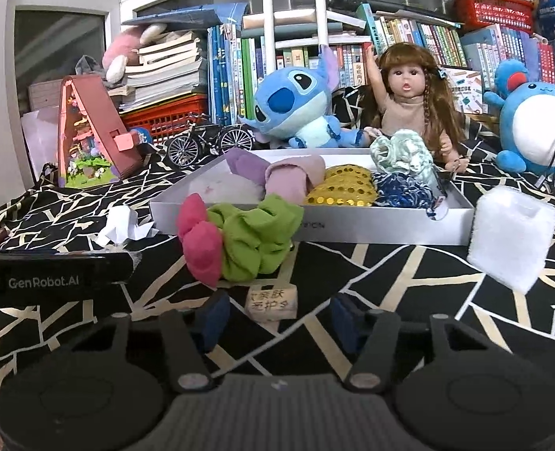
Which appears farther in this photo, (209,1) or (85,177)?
(209,1)

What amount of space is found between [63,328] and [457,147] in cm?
57.5

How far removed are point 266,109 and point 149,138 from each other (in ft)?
1.037

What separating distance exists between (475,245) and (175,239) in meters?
0.270

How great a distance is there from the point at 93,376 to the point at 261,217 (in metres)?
0.142

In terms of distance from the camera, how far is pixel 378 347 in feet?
0.244

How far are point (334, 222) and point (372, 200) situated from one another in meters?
0.045

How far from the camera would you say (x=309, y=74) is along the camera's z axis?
0.469 m

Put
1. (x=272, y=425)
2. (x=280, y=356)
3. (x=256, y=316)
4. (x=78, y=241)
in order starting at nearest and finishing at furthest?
(x=272, y=425), (x=280, y=356), (x=256, y=316), (x=78, y=241)

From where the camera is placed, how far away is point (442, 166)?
44.3 cm

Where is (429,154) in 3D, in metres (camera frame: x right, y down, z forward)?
(0.183, -0.086, 0.315)

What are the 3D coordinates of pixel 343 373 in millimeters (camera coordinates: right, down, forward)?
(33, 74, 131)

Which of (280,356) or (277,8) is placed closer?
(280,356)

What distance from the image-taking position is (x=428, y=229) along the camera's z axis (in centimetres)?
22.2

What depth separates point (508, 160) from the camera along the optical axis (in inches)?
15.65

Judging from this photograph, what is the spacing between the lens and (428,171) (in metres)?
0.304

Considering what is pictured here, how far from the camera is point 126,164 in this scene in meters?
0.561

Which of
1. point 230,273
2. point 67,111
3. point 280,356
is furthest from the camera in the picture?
point 67,111

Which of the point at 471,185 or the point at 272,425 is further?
the point at 471,185

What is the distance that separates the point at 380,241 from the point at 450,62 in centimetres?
58.0

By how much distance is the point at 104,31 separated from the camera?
691 mm

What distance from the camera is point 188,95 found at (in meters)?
0.560

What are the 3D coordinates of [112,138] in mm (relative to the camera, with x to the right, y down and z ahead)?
(-348, -184, 535)
